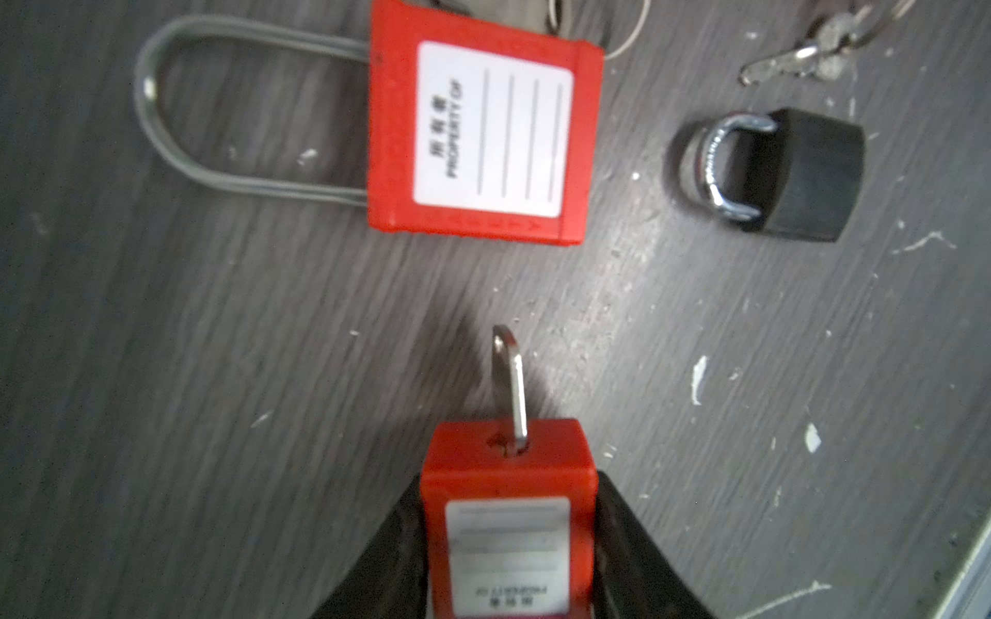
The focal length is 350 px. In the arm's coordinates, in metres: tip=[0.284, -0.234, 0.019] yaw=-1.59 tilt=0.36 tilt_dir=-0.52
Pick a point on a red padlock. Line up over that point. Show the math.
Red padlock: pixel (507, 482)
Where the gripper would land: (505, 495)
Offset right in the image ~ -0.003 m
Offset up in the image ~ 0.017 m
Image right, in the arm's axes = (cos(yaw), sin(yaw)) = (cos(-1.59), sin(-1.59)) = (-0.019, -1.000)
Image up, in the arm's axes = (-sin(yaw), cos(yaw)) = (1.000, -0.019)
Move = offset right * image right + offset up * image up = -0.003 * (-0.019, -1.000) + 0.017 * (1.000, -0.019) = (0.017, 0.003) m
Target = tip + move = (0.284, -0.234) + (0.017, 0.003) = (0.301, -0.231) m
Length of the move = sqrt(0.017**2 + 0.003**2) = 0.017 m
Lined up already (within 0.02 m)? 0.017 < 0.02, so yes
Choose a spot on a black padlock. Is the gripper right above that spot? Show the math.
Black padlock: pixel (806, 158)
Where the gripper would land: (505, 495)
Offset right in the image ~ 0.083 m
Offset up in the image ~ 0.086 m
Image right, in the arm's axes = (cos(yaw), sin(yaw)) = (cos(-1.59), sin(-1.59)) = (-0.019, -1.000)
Image up, in the arm's axes = (-sin(yaw), cos(yaw)) = (1.000, -0.019)
Move = offset right * image right + offset up * image up = 0.083 * (-0.019, -1.000) + 0.086 * (1.000, -0.019) = (0.084, -0.085) m
Target = tip + move = (0.284, -0.234) + (0.084, -0.085) = (0.368, -0.319) m
Length of the move = sqrt(0.084**2 + (-0.085)**2) = 0.120 m
Lined up (within 0.02 m)? 0.120 >= 0.02, so no
